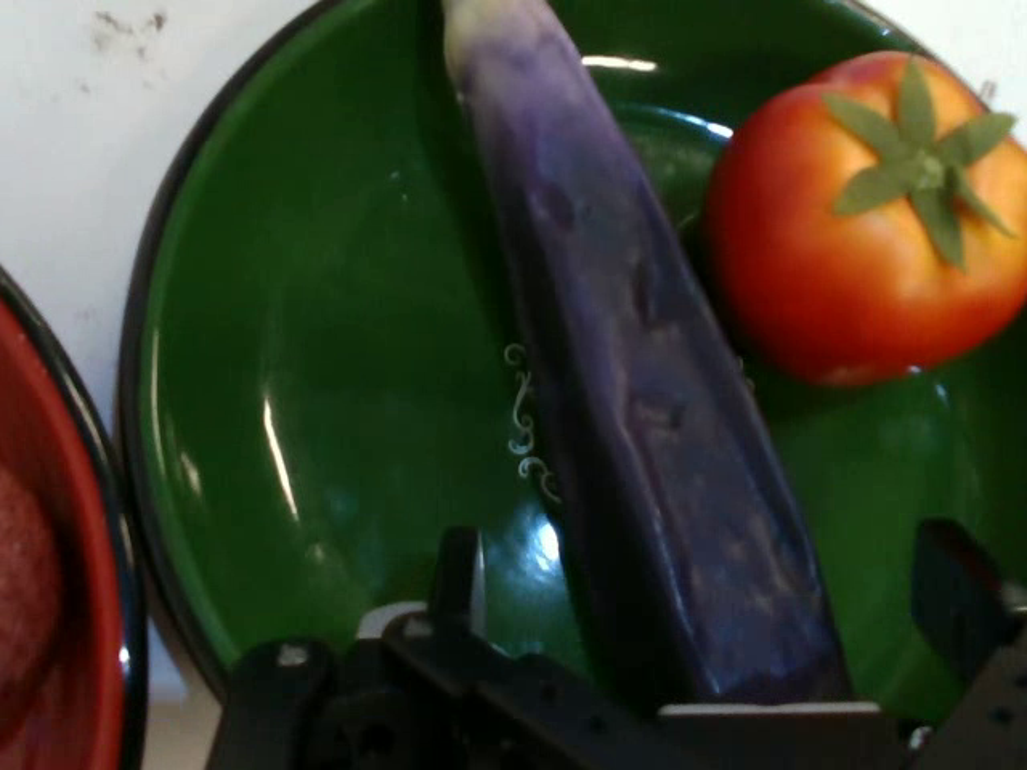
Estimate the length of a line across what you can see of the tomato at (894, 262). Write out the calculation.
Real size ≈ 6.8 cm
Edges: (803, 84), (945, 360)
Size in pixels = √((945 − 803)² + (360 − 84)²) = 310 px
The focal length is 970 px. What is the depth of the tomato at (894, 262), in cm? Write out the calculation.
Depth = focal length × real size ÷ size in pixels = 970 × 6.8 ÷ 310 = 21.3 cm
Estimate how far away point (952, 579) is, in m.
0.157
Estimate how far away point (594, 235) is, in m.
0.211
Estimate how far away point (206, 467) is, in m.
0.198
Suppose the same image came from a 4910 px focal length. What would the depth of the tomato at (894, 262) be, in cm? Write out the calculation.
Depth = focal length × real size ÷ size in pixels = 4910 × 6.8 ÷ 310 = 107.7 cm
